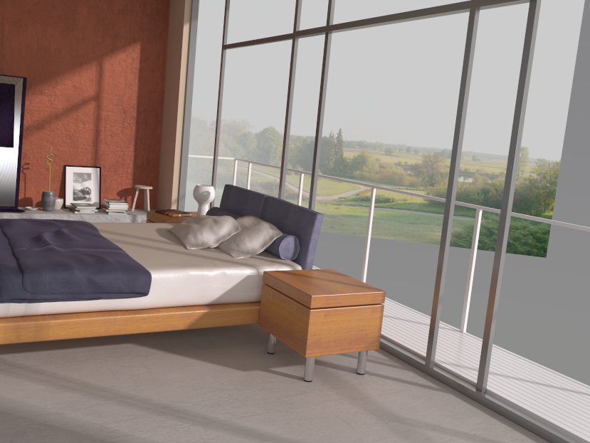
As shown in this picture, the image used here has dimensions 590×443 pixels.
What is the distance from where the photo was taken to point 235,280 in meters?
4.31

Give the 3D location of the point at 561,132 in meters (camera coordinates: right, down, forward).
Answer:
(9.80, -3.28, 23.31)

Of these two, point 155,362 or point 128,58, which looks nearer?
point 155,362

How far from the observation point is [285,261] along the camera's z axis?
15.3 feet

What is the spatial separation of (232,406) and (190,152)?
22.9 meters

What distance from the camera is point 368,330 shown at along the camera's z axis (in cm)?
403

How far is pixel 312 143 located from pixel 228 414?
21880mm

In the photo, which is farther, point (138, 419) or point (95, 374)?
point (95, 374)

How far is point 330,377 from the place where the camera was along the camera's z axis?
4018 millimetres

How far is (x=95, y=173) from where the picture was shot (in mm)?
8259

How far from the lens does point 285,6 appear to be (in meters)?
24.3

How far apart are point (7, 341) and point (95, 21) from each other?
5528mm

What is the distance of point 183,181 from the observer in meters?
8.28

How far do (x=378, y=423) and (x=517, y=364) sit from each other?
1440mm

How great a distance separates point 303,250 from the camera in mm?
4722

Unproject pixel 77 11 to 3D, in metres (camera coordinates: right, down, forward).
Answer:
(-2.72, -2.63, 7.84)

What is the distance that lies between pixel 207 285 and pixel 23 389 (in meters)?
1.28

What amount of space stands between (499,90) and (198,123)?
1167cm

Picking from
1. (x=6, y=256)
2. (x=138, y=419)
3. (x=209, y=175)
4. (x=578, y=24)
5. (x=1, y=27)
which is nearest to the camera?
(x=138, y=419)

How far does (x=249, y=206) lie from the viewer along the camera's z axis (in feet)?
18.2

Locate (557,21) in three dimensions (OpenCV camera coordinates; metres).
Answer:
(9.48, -7.23, 22.86)

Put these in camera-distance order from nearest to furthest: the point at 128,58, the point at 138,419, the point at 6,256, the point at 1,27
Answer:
the point at 138,419
the point at 6,256
the point at 1,27
the point at 128,58
